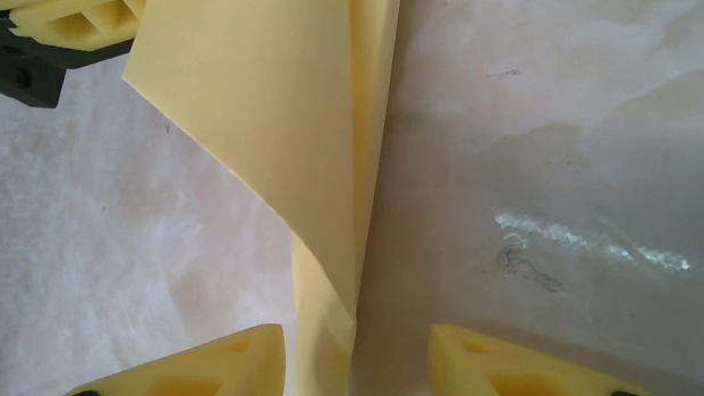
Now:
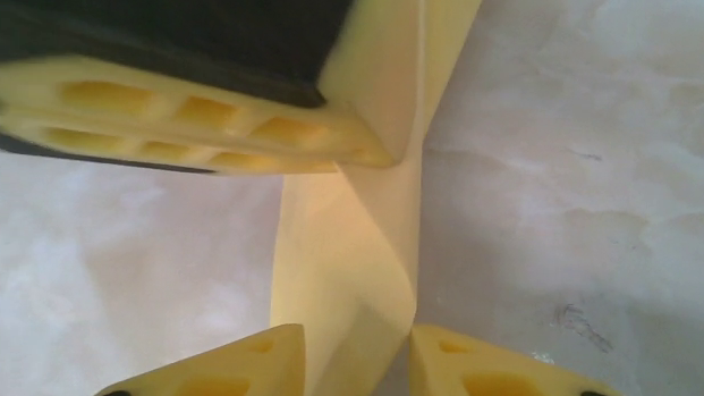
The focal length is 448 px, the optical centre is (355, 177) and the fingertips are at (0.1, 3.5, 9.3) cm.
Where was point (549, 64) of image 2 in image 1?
out of view
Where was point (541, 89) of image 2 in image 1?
[451, 18]
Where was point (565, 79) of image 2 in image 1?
out of view
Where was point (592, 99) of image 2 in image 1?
[501, 6]
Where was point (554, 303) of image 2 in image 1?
[495, 247]
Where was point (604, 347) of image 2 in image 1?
[552, 287]
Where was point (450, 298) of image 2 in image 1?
[401, 265]
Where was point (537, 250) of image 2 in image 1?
[471, 194]
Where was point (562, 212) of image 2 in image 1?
[489, 146]
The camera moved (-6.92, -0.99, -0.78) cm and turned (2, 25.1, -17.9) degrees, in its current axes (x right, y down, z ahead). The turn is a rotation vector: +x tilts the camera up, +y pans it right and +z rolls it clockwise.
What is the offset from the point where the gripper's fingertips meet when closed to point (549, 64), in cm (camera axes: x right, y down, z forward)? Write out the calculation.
Match in image 1: out of view, so can't triangulate
Depth by eye: about 12.9 cm
Right of the camera = (x - centre x) * depth / focal length = (549 - 355) * 12.9 / 448 = 5.6 cm
Down from the camera = (y - centre y) * depth / focal length = (64 - 177) * 12.9 / 448 = -3.3 cm
Offset = (right, down, depth) - fingertips = (5.6, -3.3, 12.9) - (0.1, 3.5, 9.3) = (5.5, -6.8, 3.6) cm
Would the fingertips close on that exact spot? no
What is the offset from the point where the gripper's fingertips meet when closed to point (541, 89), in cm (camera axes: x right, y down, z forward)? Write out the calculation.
Match in image 1: (451, 18)
Lens distortion: small
With the camera's turn undone = (451, 18) rotated by (-2, -25.1, 17.9) degrees = (296, 44)
Parallax in x = 296 - 541 = -245 px
Pixels from centre = 296 - 355 = -59 px
Depth = (focal length * move right - pixels from centre * move ahead) / parallax = (448 * (-6.92) - (-59) * (-0.78)) / (-245) = (-3100.16 - 46.02) / (-245) = -3146.18 / (-245) = 12.8 cm
Right of the camera = (x - centre x) * depth / focal length = (541 - 355) * 12.8 / 448 = 5.3 cm
Down from the camera = (y - centre y) * depth / focal length = (89 - 177) * 12.8 / 448 = -2.5 cm
Offset = (right, down, depth) - fingertips = (5.3, -2.5, 12.8) - (0.1, 3.5, 9.3) = (5.2, -6.0, 3.5) cm
Would the fingertips close on that exact spot? no
